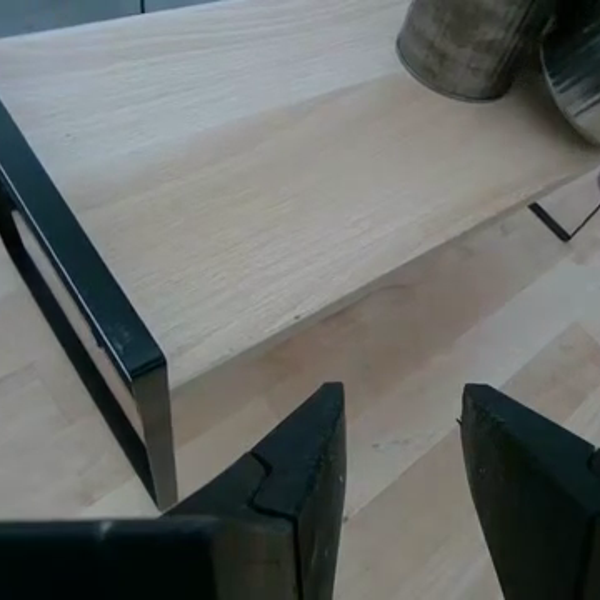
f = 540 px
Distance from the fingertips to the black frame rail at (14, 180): 14.9 cm.
